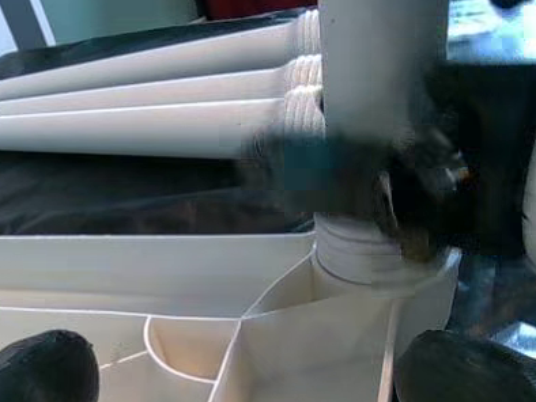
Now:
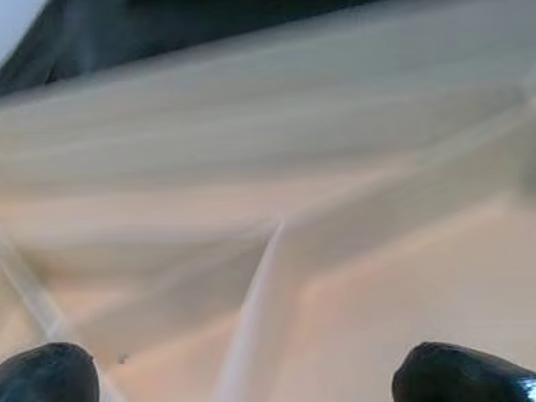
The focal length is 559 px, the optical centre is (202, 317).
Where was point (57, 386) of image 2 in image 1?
on the gripper
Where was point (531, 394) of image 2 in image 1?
on the gripper
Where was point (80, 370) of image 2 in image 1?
on the gripper
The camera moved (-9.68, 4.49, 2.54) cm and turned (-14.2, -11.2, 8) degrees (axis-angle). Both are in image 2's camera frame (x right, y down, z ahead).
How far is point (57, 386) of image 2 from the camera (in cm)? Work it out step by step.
Match in image 1: it moves with the camera, so can't triangulate
Depth by eye ~ 8.6 cm
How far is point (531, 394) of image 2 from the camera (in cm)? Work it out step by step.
Match in image 1: it moves with the camera, so can't triangulate
Depth by eye ~ 7.0 cm
